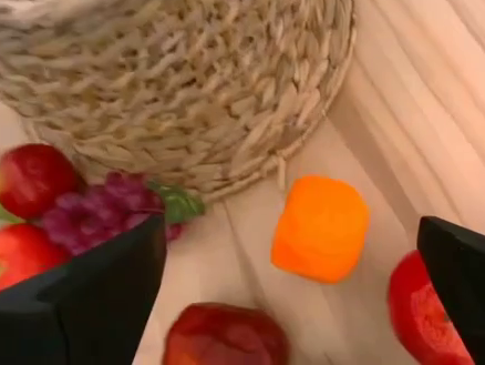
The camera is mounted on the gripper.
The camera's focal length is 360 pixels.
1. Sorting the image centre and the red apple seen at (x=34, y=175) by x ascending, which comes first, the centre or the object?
the object
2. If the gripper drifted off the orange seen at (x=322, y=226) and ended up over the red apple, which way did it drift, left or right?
left
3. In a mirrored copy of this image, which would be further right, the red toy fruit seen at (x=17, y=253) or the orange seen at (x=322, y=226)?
the red toy fruit
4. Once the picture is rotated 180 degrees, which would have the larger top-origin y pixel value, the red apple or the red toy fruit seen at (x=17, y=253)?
the red apple
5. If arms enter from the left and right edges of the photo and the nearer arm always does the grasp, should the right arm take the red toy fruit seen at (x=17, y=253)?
no
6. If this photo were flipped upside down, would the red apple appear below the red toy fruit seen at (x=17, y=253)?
yes
